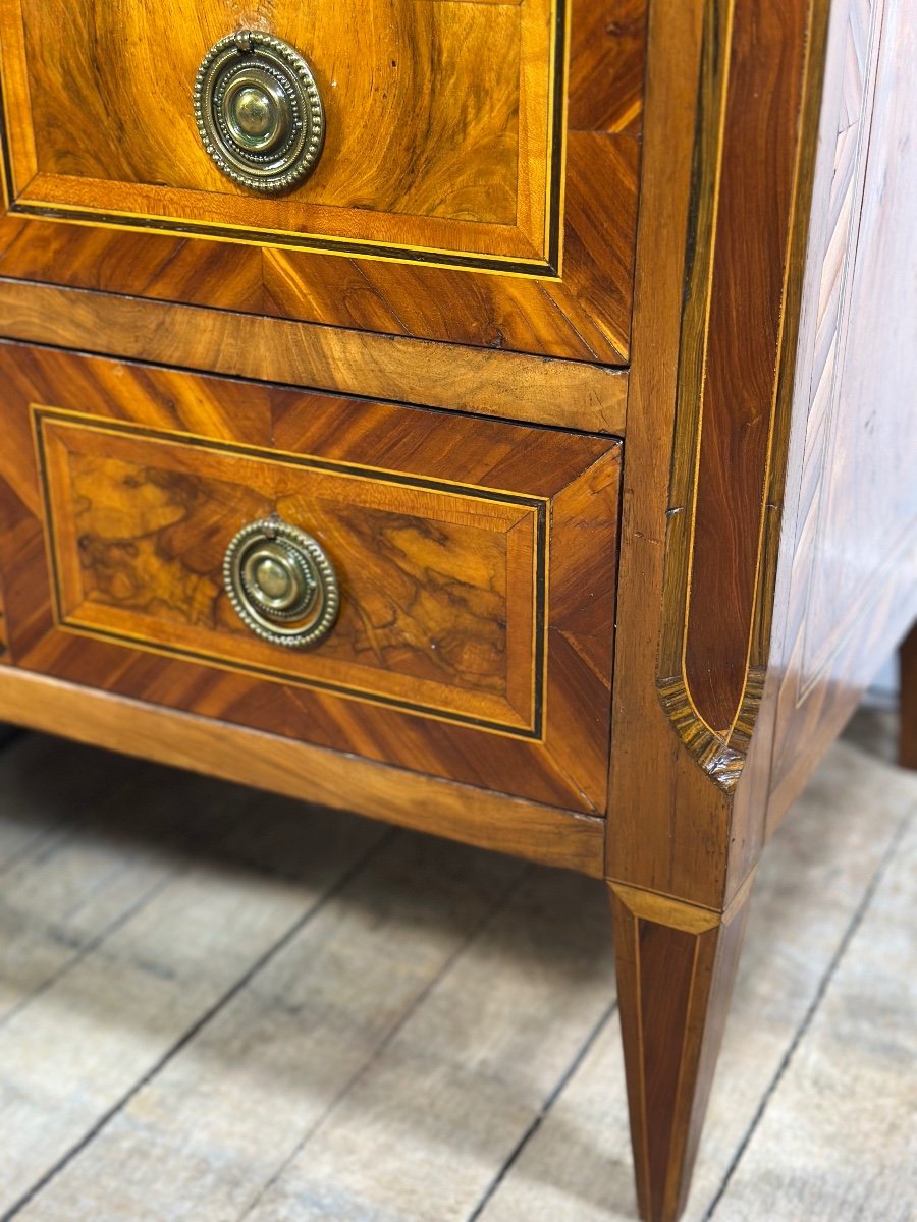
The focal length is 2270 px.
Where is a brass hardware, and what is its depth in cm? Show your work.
Location: (259, 111)
Edge pixels: (233, 35), (285, 189)
Size in pixels = √((285 − 233)² + (189 − 35)²) = 163 px
Real size ≈ 6.4 cm
Distance from the camera = focal length × real size ÷ size in pixels = 2270 × 6.4 ÷ 163 = 89.1 cm
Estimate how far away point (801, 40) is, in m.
0.798
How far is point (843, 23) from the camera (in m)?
0.806
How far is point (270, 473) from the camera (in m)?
0.955
